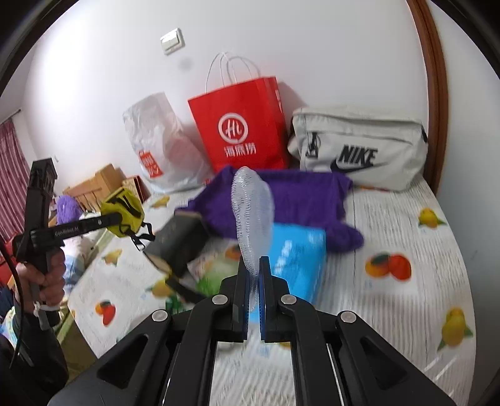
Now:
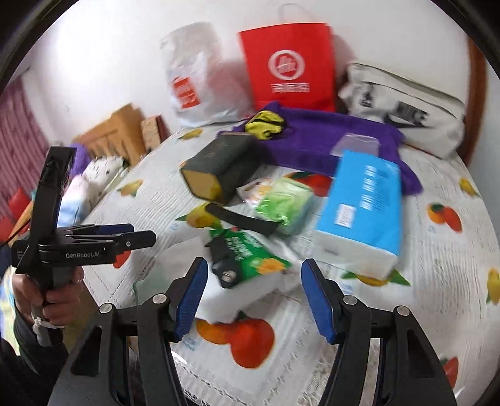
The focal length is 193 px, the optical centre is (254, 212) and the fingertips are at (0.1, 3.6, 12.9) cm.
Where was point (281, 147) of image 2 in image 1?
[224, 220]
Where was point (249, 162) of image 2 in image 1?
[197, 238]
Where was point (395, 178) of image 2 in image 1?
[314, 250]
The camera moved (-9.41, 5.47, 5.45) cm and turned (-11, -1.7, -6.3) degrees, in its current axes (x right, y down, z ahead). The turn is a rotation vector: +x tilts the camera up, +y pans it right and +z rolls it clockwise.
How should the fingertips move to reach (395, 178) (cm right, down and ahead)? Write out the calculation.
In image 1: (314, 250)
Lens distortion: too large to triangulate
Depth ≈ 19.0 cm
Right of the camera ≈ 17.6 cm
Down from the camera ≈ -4.3 cm
Offset = (right, down, depth) - fingertips = (17.6, -4.3, 19.0) - (0.1, 3.6, 12.9) = (17.5, -7.9, 6.1) cm
Between the fingers? no
